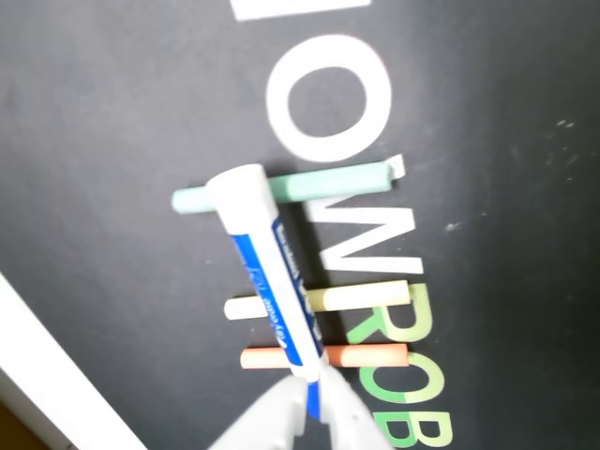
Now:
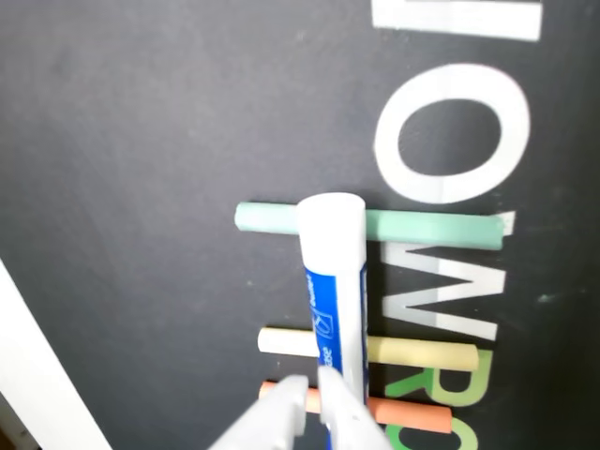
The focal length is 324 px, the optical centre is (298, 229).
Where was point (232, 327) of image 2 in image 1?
[205, 305]
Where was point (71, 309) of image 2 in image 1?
[72, 315]
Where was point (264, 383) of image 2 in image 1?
[244, 350]
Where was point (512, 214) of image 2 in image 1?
[399, 157]
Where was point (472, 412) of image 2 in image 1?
[427, 344]
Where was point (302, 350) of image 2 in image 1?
[262, 312]
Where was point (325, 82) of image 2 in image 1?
[216, 75]
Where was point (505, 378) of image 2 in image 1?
[443, 306]
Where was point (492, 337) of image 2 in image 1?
[421, 271]
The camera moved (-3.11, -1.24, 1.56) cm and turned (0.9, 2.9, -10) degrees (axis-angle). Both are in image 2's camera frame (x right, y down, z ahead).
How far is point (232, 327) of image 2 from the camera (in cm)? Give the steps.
Same point in image 1: (205, 305)
Lens distortion: small
Corrected for the turn = (205, 305) rotated by (-0.9, -2.9, 10) degrees = (174, 293)
Shift in x = 174 − 232 = -58 px
Pixels from centre = 174 − 298 = -124 px
Depth = (focal length × move right − pixels from centre × move ahead) ÷ shift = (324 × (-3.11) − (-124) × 1.56) ÷ (-58) = (-1007.64 − (-193.44)) ÷ (-58) = -814.2 ÷ (-58) = 14.0 cm
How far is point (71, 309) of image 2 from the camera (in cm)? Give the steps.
Same point in image 1: (72, 315)
Lens distortion: small
Corrected for the turn = (72, 315) rotated by (-0.9, -2.9, 10) degrees = (33, 280)
Shift in x = 33 − 71 = -38 px
Pixels from centre = 33 − 298 = -265 px
Depth = (focal length × move right − pixels from centre × move ahead) ÷ shift = (324 × (-3.11) − (-265) × 1.56) ÷ (-38) = (-1007.64 − (-413.4)) ÷ (-38) = -594.24 ÷ (-38) = 15.6 cm
